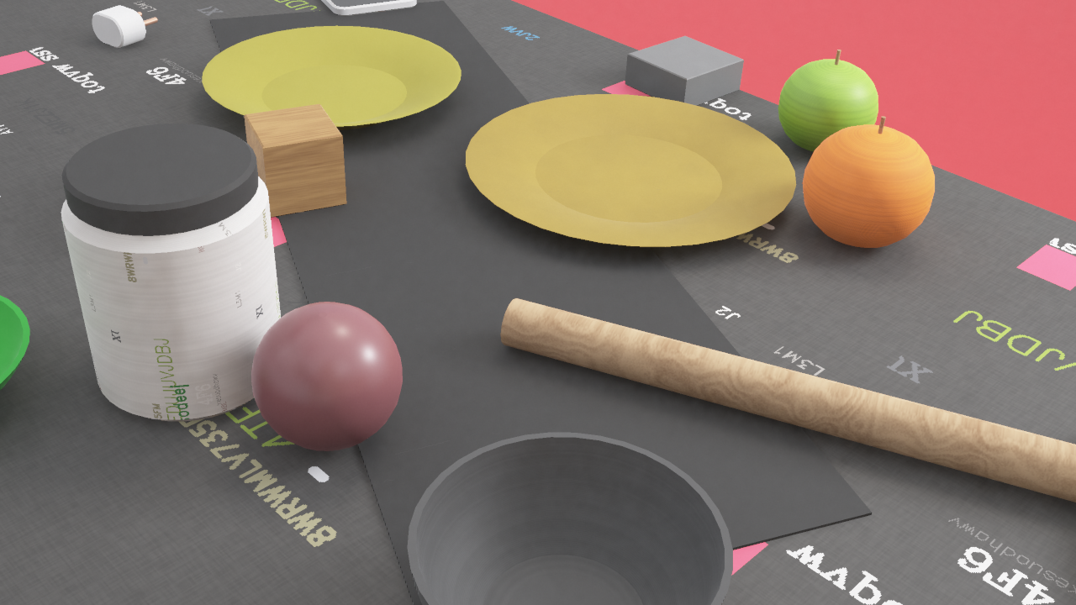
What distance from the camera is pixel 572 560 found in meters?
0.464

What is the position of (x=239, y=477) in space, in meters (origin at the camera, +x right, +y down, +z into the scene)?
(-0.132, 0.078, 0.505)

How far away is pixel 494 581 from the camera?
17.81 inches

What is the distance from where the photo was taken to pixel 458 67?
2.769ft

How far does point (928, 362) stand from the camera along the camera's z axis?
1.963ft

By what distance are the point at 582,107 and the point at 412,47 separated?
15.8cm

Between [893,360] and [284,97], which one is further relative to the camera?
[284,97]

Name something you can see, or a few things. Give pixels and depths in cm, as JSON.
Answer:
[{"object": "ball", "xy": [326, 376], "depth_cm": 47.8}, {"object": "block", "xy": [298, 158], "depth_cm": 67.7}]

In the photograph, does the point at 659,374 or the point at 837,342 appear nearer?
the point at 659,374

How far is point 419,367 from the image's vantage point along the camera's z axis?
574mm

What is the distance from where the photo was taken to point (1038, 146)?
261.0 centimetres

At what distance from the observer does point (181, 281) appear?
487 millimetres

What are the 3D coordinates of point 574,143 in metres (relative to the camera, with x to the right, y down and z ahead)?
(0.025, -0.110, 0.784)

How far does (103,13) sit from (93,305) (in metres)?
0.477

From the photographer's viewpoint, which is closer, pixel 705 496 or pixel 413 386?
pixel 705 496

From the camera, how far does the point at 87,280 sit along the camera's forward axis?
49.4 centimetres

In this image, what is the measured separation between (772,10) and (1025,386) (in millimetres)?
2888

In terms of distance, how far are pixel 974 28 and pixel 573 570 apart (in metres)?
3.167
